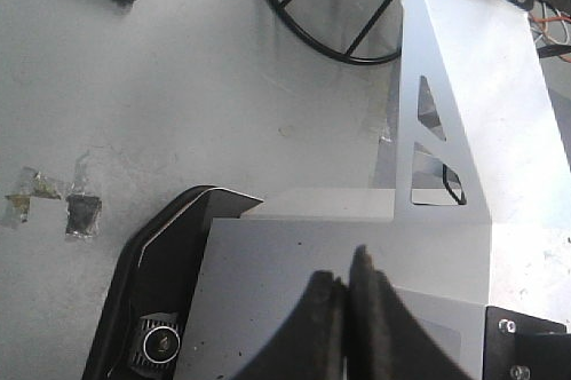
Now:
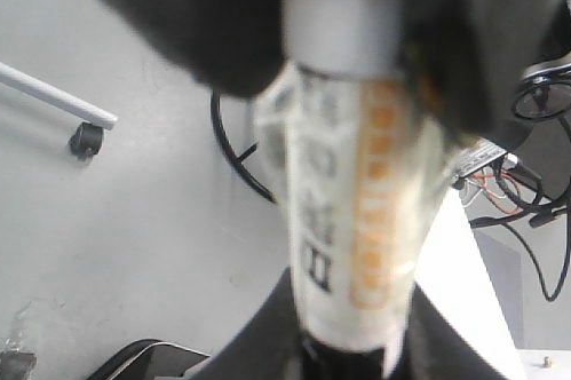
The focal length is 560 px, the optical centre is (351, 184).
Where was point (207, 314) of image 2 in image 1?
[259, 163]
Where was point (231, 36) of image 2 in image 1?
moved
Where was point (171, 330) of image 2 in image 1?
[225, 176]
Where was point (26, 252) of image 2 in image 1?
[79, 101]
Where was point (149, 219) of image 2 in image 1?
[195, 68]
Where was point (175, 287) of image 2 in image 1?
[226, 137]
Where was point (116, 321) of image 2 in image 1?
[172, 168]
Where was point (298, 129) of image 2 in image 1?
moved
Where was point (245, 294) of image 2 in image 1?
[294, 145]
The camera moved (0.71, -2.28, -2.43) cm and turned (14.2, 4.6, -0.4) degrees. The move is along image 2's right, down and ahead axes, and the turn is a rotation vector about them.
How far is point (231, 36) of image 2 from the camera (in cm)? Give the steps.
Same point in image 1: it moved, so can't triangulate
Estimated depth ≈ 5.3 cm
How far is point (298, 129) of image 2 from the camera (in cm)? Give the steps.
Same point in image 1: it moved, so can't triangulate
Estimated depth ≈ 7.2 cm
